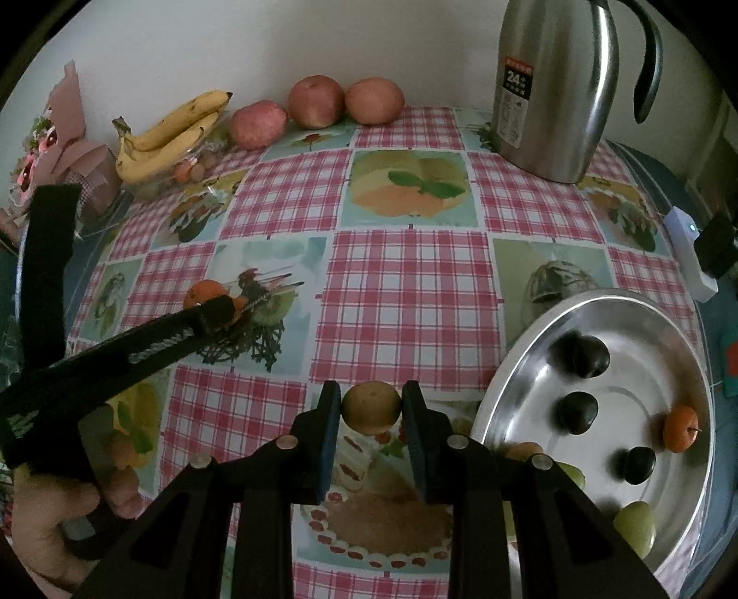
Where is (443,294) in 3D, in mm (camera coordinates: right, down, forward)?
(52, -15, 188)

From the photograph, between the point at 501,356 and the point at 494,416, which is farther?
the point at 501,356

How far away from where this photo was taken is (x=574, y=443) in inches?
5.19

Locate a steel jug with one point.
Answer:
(553, 87)

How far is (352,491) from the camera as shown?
5.68 inches

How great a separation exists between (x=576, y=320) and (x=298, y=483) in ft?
0.570

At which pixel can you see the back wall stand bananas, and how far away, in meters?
(170, 134), 0.272 meters

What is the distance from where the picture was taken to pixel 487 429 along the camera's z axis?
0.120 meters

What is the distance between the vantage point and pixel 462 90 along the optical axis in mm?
282

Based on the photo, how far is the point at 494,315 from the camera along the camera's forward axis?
0.579ft

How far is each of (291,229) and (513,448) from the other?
0.766ft

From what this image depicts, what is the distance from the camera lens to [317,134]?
0.308 m

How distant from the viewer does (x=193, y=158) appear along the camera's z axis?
0.273 m

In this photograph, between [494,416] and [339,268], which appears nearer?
[494,416]

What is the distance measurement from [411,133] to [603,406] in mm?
330

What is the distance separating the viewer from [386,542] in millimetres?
128

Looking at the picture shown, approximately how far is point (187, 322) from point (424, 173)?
0.234m

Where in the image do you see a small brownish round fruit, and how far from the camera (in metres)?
(371, 409), 0.114 metres

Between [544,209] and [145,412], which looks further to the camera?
[544,209]

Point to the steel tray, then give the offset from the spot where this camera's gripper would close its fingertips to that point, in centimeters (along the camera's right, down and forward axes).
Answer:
(507,368), offset (7.0, -1.0, 0.1)

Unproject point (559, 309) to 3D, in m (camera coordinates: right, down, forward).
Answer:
(0.111, -0.004, 0.137)
